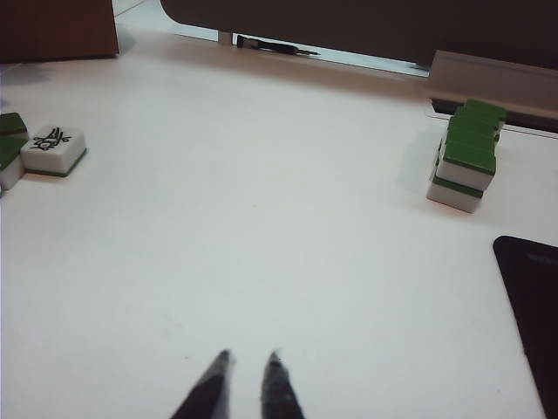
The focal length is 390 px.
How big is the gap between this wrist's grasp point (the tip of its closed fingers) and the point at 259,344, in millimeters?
140

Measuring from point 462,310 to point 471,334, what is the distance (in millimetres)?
19

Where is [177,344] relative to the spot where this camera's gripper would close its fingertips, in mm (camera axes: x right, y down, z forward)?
(-52, 37, 128)

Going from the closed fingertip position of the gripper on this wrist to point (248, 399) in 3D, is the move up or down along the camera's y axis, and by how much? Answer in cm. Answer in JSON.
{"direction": "down", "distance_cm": 5.9}

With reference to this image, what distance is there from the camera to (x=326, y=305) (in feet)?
0.843

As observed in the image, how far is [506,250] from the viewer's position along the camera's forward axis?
319mm

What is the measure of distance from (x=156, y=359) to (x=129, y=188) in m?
0.160

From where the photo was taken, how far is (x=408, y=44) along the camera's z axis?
0.605 metres

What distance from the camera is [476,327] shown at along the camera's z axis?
0.259m

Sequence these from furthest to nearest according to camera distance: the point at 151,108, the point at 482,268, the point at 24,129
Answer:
the point at 151,108
the point at 24,129
the point at 482,268

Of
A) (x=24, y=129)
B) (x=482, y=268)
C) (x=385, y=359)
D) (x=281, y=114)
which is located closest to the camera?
(x=385, y=359)

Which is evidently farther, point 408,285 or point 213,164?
point 213,164

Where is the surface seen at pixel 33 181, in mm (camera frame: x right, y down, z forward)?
(-202, -23, 317)

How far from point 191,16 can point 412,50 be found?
1.139 ft

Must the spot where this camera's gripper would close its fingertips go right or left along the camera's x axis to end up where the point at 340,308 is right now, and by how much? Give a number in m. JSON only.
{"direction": "right", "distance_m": 0.044}

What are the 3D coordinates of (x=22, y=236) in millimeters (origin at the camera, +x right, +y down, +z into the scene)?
(-179, 18, 270)

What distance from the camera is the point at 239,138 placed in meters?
0.414

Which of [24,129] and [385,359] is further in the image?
[24,129]

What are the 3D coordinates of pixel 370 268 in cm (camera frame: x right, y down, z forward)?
(6.1, 4.2, 28.9)

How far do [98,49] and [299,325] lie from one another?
47.4 cm

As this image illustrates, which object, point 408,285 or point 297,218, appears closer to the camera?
point 408,285

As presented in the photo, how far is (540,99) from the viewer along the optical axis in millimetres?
594

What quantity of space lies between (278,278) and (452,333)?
11.6 cm

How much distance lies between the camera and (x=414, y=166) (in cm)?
41.6

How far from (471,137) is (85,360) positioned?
0.363m

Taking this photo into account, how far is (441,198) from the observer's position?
36.6 cm

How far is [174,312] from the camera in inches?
9.37
